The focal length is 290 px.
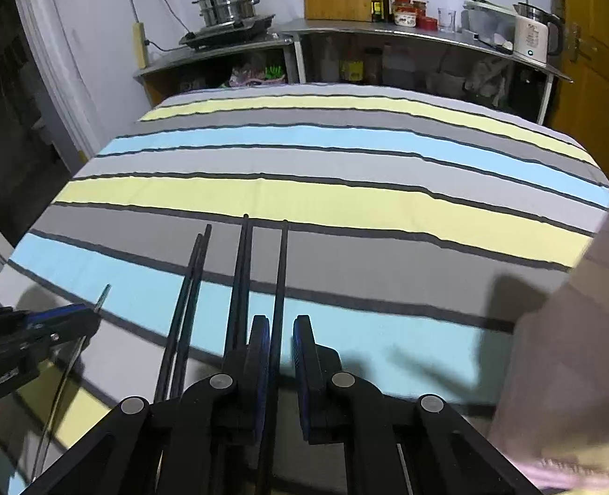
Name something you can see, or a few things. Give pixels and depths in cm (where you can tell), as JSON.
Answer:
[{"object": "steel counter", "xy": [374, 28], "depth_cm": 79.8}, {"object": "pink utensil basket", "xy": [584, 341]}]

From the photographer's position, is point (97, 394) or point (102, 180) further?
point (102, 180)

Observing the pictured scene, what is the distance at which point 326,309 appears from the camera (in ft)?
0.51

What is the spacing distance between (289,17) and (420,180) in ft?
4.62

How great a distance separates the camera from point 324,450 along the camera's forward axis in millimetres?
108

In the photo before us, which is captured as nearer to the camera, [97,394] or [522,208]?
[97,394]

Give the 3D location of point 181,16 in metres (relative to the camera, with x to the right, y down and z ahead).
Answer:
(-0.626, -1.265, 1.075)

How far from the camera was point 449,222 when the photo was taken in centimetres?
19.0

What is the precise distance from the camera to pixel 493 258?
0.544ft

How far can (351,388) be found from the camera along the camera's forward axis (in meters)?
0.07

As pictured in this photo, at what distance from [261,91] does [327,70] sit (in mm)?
963

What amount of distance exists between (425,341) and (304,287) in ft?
0.25

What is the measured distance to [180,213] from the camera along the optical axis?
223 mm

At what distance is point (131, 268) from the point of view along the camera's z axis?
189mm

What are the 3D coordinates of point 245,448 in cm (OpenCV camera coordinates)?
(-2.6, 9.5, 11.0)

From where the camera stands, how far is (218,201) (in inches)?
8.92

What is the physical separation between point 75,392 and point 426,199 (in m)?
0.29

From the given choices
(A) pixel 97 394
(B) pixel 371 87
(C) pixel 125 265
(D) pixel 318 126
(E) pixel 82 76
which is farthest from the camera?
(E) pixel 82 76
